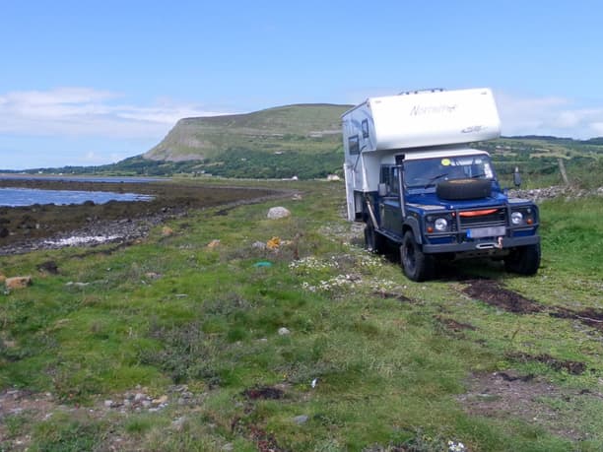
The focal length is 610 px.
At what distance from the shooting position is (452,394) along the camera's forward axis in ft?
21.5

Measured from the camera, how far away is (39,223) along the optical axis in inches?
1351

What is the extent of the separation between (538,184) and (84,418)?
25156 millimetres

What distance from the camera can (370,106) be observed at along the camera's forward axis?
577 inches

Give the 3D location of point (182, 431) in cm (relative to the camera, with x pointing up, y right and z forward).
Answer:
(-192, -111, 564)

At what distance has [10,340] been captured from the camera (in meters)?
9.20

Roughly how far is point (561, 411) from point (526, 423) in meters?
0.54

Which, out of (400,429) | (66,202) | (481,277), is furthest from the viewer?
(66,202)

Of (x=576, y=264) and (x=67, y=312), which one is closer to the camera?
(x=67, y=312)

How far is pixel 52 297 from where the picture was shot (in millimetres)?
11618

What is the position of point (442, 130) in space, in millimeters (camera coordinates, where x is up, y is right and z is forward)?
(2225, 3281, 14405)

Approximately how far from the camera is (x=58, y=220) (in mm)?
36281

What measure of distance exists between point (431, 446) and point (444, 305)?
5.59 m

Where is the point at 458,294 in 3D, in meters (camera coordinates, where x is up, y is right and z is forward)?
(-1.29, 2.93, 11.59)

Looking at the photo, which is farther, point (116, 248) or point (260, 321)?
point (116, 248)

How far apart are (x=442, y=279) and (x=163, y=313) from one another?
619cm

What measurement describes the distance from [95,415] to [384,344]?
12.6 ft

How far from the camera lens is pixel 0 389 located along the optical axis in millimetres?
7084

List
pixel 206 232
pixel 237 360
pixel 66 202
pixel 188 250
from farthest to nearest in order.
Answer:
pixel 66 202 → pixel 206 232 → pixel 188 250 → pixel 237 360

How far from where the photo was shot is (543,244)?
1667cm

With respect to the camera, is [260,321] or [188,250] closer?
[260,321]

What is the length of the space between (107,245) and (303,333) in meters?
16.1

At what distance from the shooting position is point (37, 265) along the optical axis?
18.1m
